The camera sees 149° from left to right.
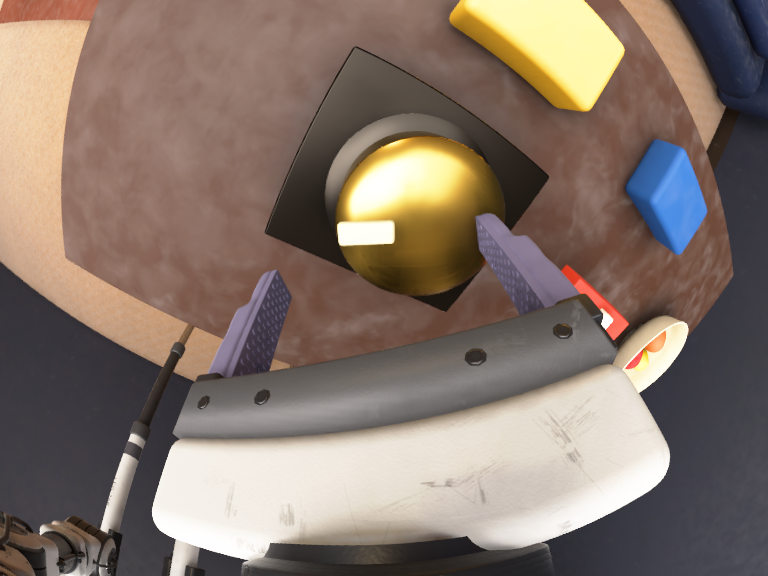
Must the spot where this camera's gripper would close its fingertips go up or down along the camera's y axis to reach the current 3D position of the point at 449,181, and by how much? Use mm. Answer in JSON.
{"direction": "up", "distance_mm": 34}

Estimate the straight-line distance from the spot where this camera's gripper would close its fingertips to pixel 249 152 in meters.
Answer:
0.152

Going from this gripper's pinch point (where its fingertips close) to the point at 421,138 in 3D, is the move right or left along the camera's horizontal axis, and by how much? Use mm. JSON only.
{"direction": "right", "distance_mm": 21}

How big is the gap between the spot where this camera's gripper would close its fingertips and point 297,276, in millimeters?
148

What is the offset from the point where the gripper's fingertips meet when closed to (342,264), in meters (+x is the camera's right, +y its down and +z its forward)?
(-0.027, -0.002, 0.063)

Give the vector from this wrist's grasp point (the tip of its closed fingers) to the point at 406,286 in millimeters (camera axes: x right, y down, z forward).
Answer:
(16, 15, 10)

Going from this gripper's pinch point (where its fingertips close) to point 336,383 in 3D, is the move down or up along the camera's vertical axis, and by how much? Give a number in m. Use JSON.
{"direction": "down", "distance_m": 0.037}

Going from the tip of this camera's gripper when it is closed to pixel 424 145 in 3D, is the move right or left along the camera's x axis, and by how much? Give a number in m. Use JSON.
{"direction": "right", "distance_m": 0.022}

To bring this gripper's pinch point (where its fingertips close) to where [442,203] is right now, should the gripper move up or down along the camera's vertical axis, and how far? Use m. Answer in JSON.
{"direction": "up", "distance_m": 0.025}

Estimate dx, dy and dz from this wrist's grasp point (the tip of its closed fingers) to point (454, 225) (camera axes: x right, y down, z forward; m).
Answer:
(0.039, -0.016, -0.009)

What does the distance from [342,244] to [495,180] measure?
84 mm

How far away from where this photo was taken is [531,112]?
19.7 cm

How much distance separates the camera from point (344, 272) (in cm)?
27.7

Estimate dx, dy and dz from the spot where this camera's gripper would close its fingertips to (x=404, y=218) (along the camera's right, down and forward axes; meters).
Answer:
(0.013, -0.018, -0.012)

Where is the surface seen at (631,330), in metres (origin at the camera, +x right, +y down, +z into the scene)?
(0.411, 0.070, 0.368)

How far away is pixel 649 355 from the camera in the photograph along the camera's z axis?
1.306 ft

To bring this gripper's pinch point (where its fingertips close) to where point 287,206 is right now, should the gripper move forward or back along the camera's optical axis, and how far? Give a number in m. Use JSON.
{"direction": "forward", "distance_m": 0.035}

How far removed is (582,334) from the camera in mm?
54

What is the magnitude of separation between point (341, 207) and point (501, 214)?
0.273ft

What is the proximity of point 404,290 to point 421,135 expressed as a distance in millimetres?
84
